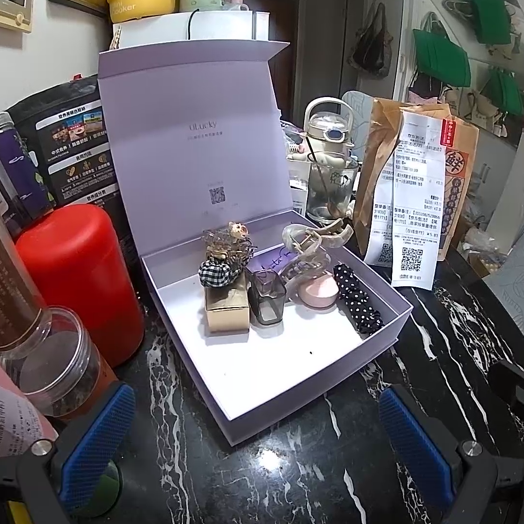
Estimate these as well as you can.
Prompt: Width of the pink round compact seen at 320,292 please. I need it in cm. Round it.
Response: 5 cm.

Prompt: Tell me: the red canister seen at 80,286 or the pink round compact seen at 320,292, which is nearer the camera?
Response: The red canister.

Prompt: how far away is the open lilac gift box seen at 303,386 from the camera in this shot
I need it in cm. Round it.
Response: 24 cm.

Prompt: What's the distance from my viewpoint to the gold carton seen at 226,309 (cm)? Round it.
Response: 30 cm.

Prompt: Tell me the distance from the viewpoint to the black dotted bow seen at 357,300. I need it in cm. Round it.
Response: 33 cm.

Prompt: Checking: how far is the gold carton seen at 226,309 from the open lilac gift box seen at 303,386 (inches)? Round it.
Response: 4 in.

